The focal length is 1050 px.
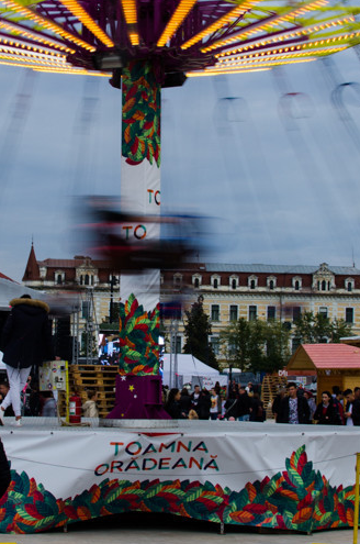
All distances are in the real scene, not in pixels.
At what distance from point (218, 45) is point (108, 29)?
6.76ft

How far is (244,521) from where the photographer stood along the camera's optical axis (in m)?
13.4

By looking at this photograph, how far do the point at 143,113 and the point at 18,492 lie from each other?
23.1 ft

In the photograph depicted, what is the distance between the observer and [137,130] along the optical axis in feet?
56.3

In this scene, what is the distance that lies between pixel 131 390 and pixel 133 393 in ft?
0.21

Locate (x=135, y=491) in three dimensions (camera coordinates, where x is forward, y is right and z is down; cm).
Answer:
(1328, -57, 279)

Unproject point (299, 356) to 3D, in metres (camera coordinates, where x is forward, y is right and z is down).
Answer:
(36.86, 4.16, 2.96)

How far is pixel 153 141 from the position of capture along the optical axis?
17.2 meters

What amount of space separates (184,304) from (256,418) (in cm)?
428

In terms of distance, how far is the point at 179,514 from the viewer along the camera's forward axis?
525 inches

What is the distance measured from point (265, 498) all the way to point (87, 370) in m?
8.63

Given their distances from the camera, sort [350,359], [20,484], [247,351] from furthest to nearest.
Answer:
1. [247,351]
2. [350,359]
3. [20,484]

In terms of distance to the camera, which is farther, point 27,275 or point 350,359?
point 27,275

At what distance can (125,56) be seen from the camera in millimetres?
17193

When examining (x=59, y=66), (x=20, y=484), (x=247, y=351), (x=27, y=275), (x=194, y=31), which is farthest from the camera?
(x=247, y=351)

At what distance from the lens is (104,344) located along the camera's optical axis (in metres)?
37.2

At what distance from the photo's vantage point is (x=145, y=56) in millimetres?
17238

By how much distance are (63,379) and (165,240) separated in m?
3.67

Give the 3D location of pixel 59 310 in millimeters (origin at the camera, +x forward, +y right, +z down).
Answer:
(27366, -3151, 1007)

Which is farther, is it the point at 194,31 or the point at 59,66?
the point at 59,66

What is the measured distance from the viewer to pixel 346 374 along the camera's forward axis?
115 feet

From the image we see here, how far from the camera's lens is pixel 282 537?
43.4ft

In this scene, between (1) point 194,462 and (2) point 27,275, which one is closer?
(1) point 194,462
